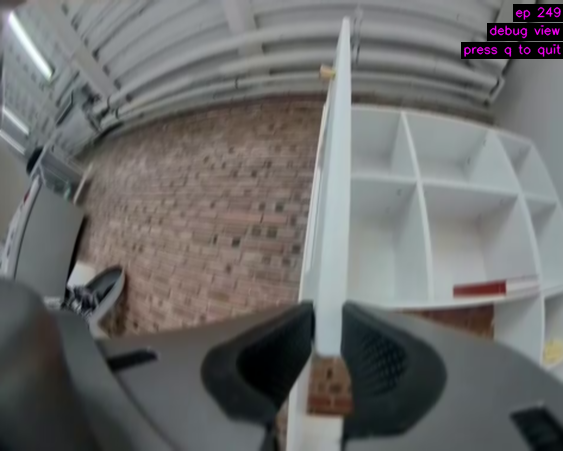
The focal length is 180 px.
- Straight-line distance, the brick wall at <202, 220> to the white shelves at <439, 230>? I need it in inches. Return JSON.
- {"estimate_in": 42.1}
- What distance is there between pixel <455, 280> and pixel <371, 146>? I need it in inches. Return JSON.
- {"estimate_in": 25.0}
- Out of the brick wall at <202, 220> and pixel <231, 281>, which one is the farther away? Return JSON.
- {"estimate": "brick wall at <202, 220>"}
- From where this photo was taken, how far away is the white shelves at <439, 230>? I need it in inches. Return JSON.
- {"estimate_in": 20.3}
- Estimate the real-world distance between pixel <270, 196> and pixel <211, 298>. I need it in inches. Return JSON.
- {"estimate_in": 20.6}
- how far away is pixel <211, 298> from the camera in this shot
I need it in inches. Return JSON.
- {"estimate_in": 30.2}
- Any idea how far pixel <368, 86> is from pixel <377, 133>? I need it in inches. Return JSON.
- {"estimate_in": 28.5}
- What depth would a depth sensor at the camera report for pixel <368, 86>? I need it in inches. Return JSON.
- {"estimate_in": 37.0}
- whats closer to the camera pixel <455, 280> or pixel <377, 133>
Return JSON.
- {"estimate": "pixel <455, 280>"}
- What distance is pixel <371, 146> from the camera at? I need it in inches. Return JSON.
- {"estimate_in": 25.8}
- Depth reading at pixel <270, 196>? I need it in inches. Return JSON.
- {"estimate_in": 33.5}
